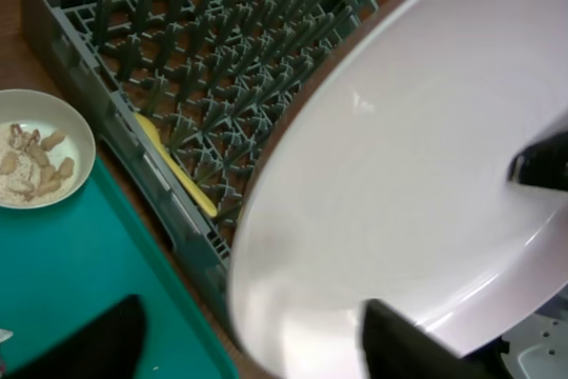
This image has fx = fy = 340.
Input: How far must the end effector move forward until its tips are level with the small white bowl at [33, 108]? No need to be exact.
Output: 28 centimetres
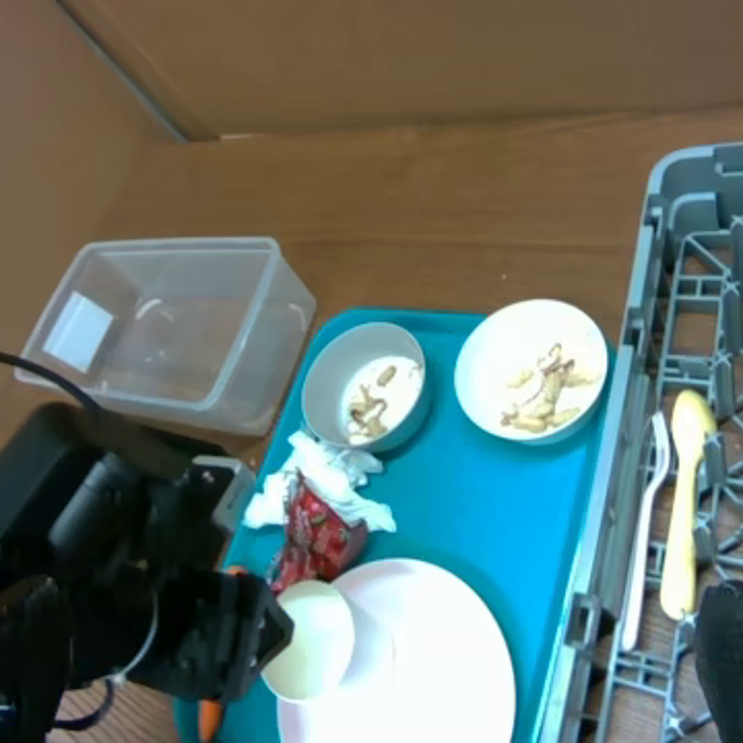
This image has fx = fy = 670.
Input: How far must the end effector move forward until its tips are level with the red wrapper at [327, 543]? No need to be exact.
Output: 35 centimetres
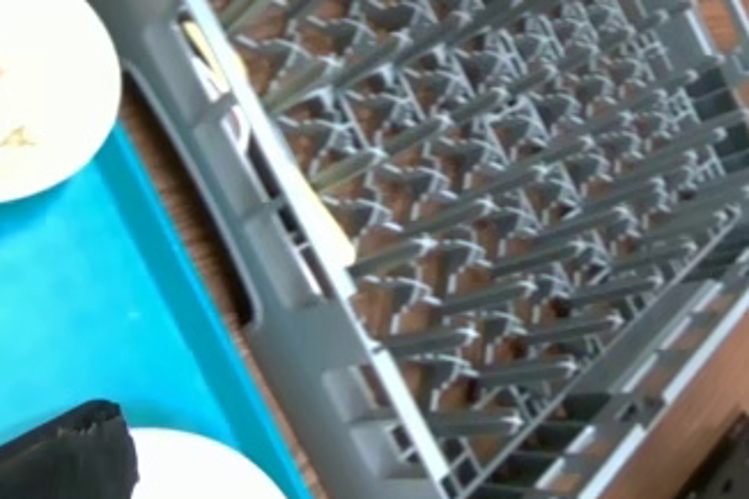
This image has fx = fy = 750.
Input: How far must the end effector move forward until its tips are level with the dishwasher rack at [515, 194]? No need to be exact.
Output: 41 centimetres
